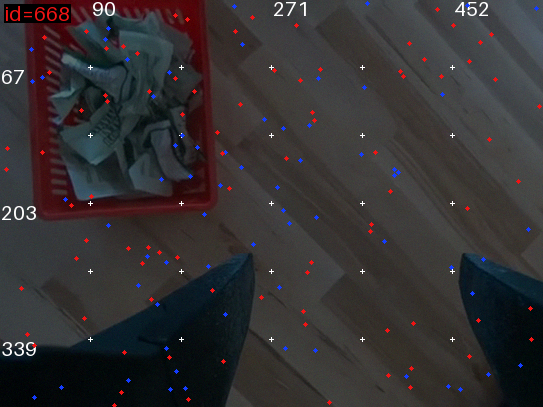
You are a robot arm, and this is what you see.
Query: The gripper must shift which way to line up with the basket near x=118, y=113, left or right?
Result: Left, that's it.
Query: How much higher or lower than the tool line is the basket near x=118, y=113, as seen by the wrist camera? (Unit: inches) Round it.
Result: Target offset 1in up.
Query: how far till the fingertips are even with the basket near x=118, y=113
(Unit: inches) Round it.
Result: Roughly 7in ahead of the tips.
